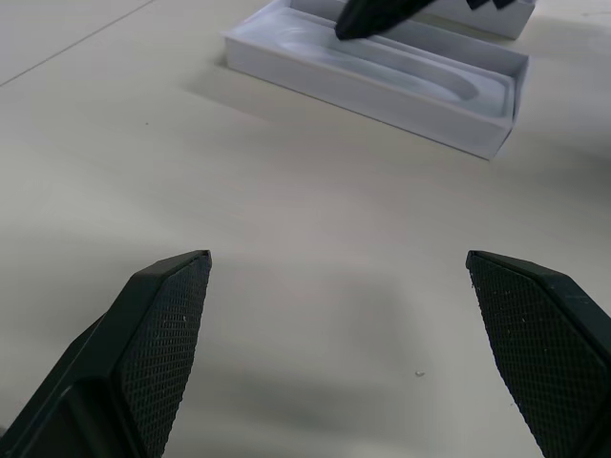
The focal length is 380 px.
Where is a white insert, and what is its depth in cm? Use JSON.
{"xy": [382, 82], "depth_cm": 20.8}
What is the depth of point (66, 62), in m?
0.228
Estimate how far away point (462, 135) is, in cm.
21.0
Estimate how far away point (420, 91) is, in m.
0.230
